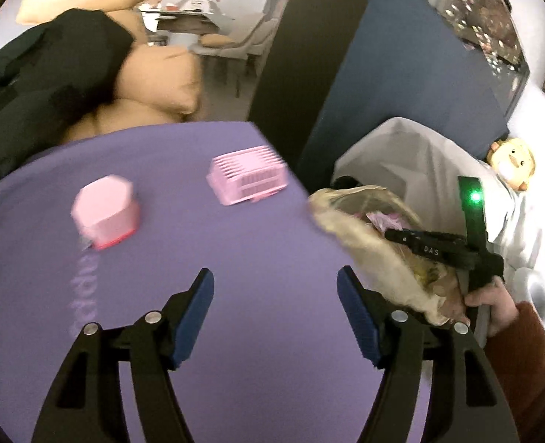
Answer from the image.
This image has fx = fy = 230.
- Pick the nearer of the pink slatted box located at [249, 179] and the pink octagonal container located at [105, 211].
- the pink octagonal container
- How far is the spot at [233, 110] from where the picture was taken?
- 174.4cm
- Need to know if the spot at [247, 109] is further from the camera than the blue panel located at [388, 71]. Write 1 for yes and 0 for no.
- 1
- Tell me the distance from the viewpoint to the purple tablecloth located at [239, 247].
- 21.7cm
